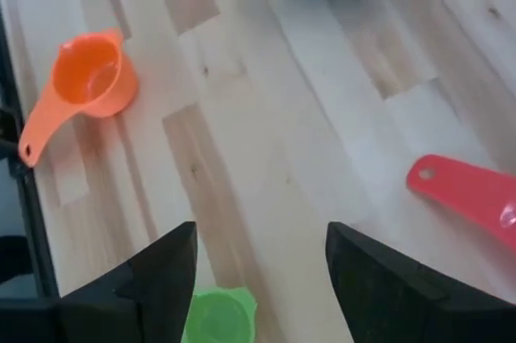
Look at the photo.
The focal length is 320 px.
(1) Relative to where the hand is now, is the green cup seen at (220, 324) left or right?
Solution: left
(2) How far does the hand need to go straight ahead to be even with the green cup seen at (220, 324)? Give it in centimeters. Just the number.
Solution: 8.2
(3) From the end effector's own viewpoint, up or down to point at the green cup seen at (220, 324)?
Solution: down
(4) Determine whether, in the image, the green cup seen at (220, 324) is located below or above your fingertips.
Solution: below
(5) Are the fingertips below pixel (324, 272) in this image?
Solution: no
